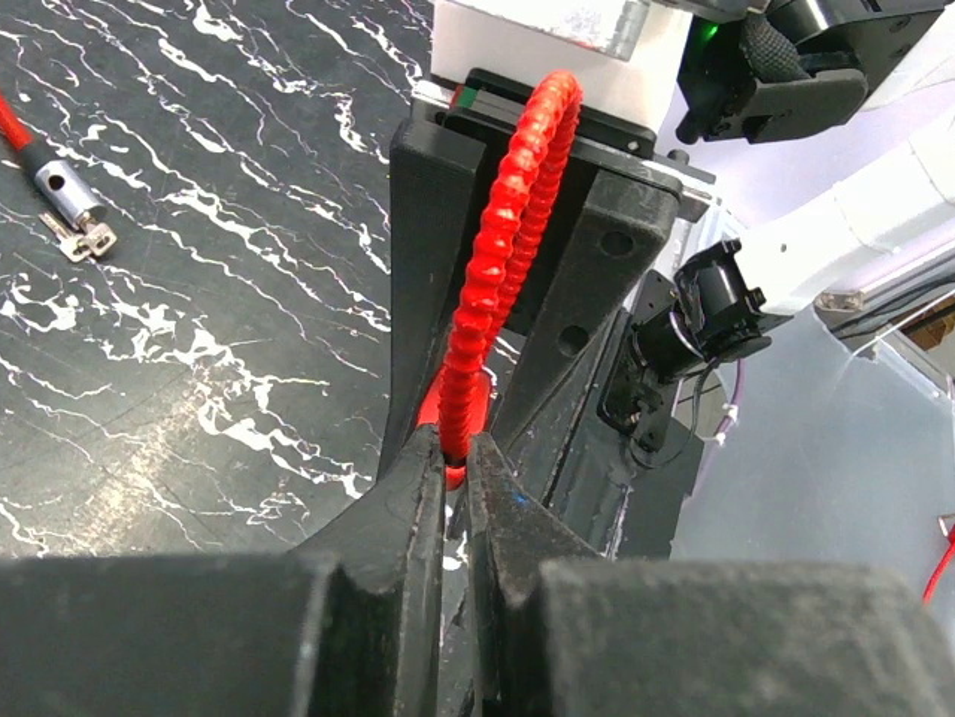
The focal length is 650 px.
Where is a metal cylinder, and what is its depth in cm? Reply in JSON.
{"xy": [69, 193], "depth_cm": 41.1}
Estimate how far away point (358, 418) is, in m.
0.462
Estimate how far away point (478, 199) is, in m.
0.163
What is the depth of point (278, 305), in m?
0.471
